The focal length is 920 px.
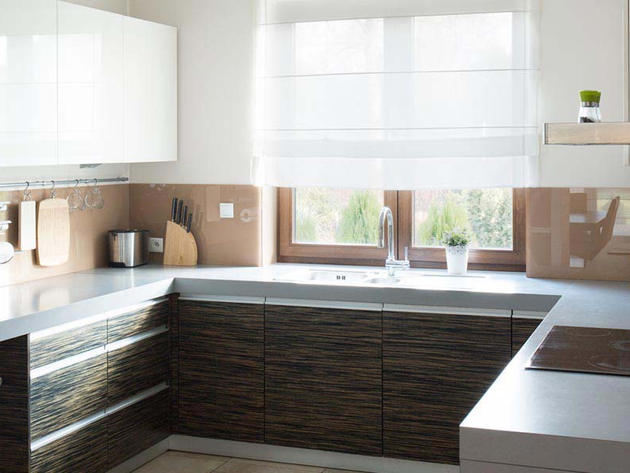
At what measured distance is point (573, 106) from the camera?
4.48m

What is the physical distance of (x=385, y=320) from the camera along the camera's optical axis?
4.19m

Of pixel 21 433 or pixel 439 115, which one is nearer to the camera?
pixel 21 433

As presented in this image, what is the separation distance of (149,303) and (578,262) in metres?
2.09

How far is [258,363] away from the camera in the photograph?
14.4 feet

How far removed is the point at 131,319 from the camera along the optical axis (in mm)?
4158

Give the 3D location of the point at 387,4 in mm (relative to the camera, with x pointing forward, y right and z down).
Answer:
(4724, 369, -1190)

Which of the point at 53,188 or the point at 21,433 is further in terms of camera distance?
the point at 53,188

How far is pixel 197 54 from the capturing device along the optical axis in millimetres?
5089

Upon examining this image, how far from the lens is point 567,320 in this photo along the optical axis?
339 cm

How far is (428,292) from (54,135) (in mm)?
1794

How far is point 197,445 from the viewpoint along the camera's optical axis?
15.1ft

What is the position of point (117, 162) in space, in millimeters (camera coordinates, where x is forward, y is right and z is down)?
(4589, -996, -372)

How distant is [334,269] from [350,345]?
0.76 meters

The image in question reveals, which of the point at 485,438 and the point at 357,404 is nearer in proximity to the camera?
the point at 485,438

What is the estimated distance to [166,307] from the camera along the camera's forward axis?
447cm

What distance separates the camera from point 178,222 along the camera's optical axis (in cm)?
512

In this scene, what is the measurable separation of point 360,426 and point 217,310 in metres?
0.88

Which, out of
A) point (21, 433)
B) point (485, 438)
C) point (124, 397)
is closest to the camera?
point (485, 438)

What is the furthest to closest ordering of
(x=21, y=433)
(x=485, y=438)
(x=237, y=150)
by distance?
(x=237, y=150), (x=21, y=433), (x=485, y=438)

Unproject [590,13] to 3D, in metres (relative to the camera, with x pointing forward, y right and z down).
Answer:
(4.43, 1.31, -1.06)

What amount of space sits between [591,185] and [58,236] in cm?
262

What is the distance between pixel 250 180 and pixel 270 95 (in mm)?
481
